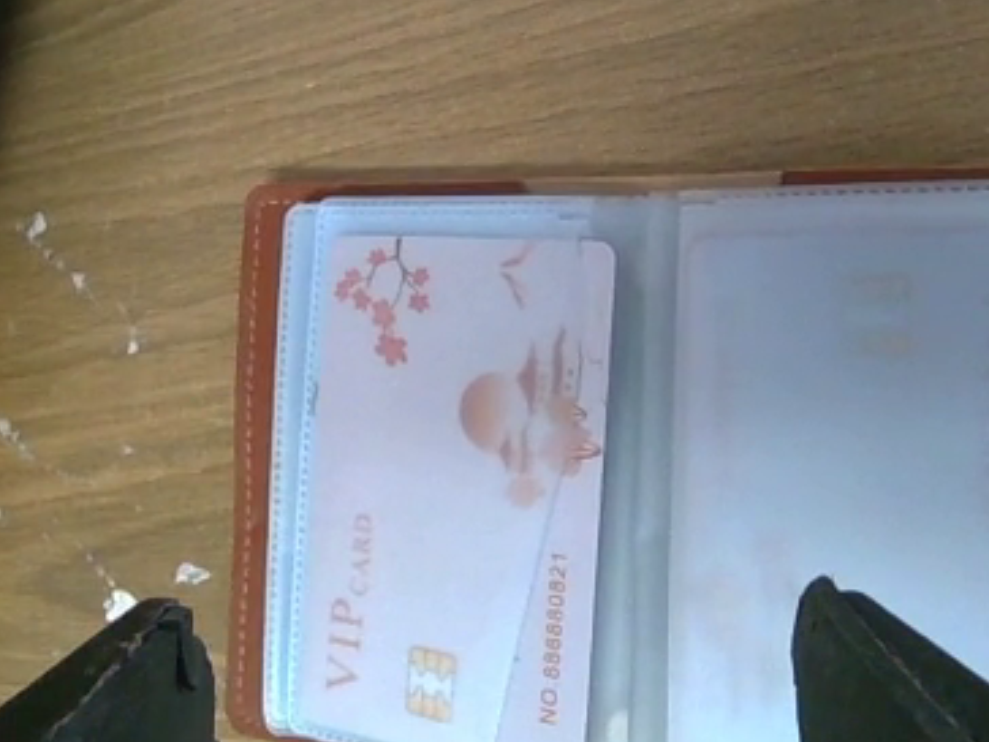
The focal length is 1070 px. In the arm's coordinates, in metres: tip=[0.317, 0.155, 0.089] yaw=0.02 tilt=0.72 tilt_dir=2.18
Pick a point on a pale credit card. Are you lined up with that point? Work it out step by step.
Pale credit card: at (460, 398)
Going straight down, the gripper lands at: (705, 563)
Offset right in the picture ≈ -0.041 m
Offset up in the picture ≈ 0.025 m
Picture right, in the arm's axes = (cos(yaw), sin(yaw)) = (cos(0.02), sin(0.02)) = (1.000, 0.020)
Picture up, in the arm's axes = (-sin(yaw), cos(yaw)) = (-0.020, 1.000)
Move = offset right · picture right + offset up · picture up = -0.041 · (1.000, 0.020) + 0.025 · (-0.020, 1.000) = (-0.042, 0.024) m
Goal = tip + move = (0.317, 0.155) + (-0.042, 0.024) = (0.275, 0.179) m
Length of the move = √((-0.042)² + 0.024²) = 0.048 m
Lined up (within 0.02 m)? 0.048 ≥ 0.02, so no
